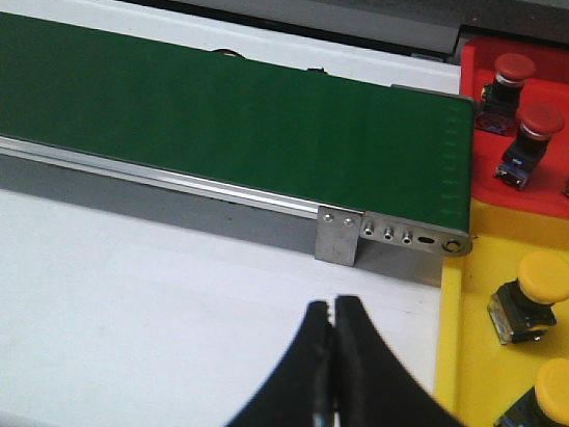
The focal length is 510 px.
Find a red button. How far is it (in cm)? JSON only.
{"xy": [513, 65], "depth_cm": 48.2}
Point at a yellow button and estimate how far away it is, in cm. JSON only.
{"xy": [547, 281], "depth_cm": 33.2}
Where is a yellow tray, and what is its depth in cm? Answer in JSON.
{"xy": [483, 374], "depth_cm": 36.8}
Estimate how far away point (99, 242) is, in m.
0.42
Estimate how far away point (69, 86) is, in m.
0.43
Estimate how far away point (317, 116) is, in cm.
43.1
